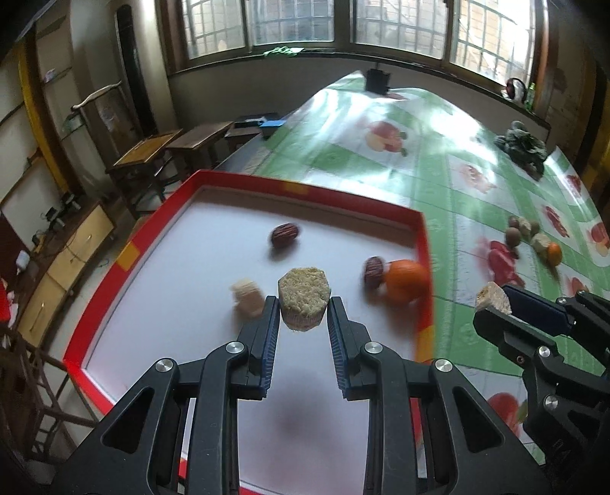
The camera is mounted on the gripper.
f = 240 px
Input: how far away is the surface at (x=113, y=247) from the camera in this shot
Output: Looks like 122.3 cm.
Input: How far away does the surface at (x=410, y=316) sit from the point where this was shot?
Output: 16.9 cm, roughly.
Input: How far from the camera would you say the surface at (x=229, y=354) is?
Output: I'd say 7.5 cm.
